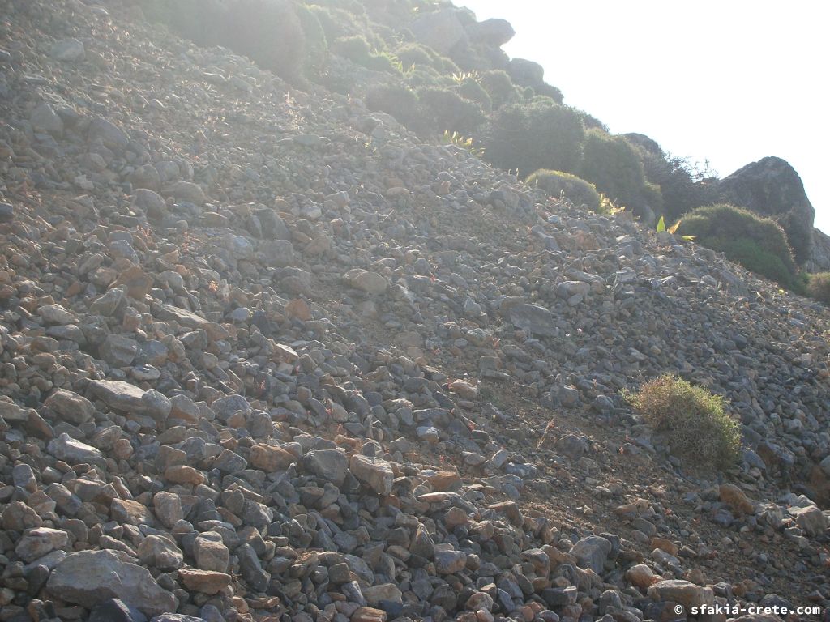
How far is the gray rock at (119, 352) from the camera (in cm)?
450.8
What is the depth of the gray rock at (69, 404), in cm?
384.2
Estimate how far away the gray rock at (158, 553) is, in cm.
320.9
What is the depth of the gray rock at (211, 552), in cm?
331.8
